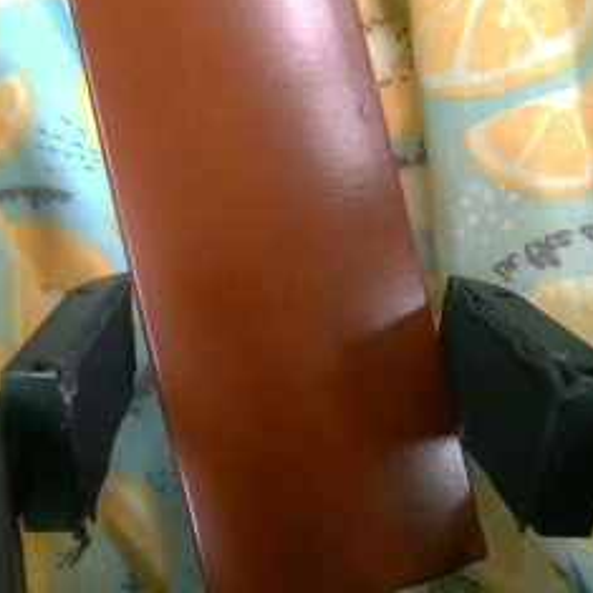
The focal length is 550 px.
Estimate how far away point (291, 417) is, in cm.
8.3
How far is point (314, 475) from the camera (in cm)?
8.3
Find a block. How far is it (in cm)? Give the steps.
Pixel: (266, 240)
Edge pixels: (142, 310), (412, 247)
Span in the image = √((412 − 142)² + (310 − 247)²) = 277 px
True span ≈ 4.2 cm
Distance from the camera = focal length × true span / span in the image = 550 × 4.2 / 277 = 8.3 cm
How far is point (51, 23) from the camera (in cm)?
13.8
